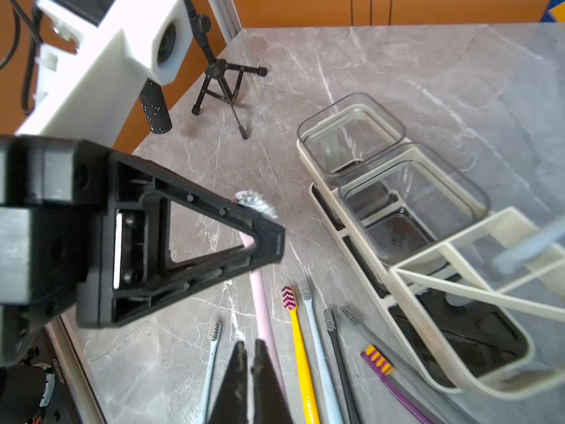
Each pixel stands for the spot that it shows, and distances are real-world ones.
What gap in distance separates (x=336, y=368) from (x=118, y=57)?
279 millimetres

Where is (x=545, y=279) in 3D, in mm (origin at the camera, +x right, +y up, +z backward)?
(137, -33, -152)

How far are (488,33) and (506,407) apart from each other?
443 mm

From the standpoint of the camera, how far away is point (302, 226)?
1.084 feet

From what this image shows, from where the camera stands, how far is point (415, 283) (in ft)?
0.551

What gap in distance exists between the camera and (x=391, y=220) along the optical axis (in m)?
0.286

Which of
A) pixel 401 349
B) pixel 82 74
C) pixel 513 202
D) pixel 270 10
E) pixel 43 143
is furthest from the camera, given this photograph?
pixel 270 10

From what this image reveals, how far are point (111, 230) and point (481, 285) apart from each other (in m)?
0.190

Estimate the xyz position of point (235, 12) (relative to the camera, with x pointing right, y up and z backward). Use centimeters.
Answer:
(-12.7, 49.3, -65.1)

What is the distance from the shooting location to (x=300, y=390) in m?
0.246

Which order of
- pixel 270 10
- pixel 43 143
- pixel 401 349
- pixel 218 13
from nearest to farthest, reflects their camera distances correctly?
pixel 43 143 → pixel 401 349 → pixel 270 10 → pixel 218 13

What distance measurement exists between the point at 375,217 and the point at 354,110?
10.7 cm

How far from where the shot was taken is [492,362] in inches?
8.42

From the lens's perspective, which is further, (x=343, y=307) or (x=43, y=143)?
(x=343, y=307)

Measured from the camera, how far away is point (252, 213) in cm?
11.4

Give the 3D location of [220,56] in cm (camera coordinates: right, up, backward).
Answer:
(-16.0, 37.0, -62.0)

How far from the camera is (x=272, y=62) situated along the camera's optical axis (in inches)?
20.99

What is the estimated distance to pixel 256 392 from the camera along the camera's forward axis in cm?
6.8

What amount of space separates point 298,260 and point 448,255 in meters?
0.167

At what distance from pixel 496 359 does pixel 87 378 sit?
0.444 meters

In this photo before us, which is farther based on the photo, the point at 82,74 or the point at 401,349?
the point at 401,349

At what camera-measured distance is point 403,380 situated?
23.4 cm

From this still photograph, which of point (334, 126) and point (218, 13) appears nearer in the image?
point (334, 126)
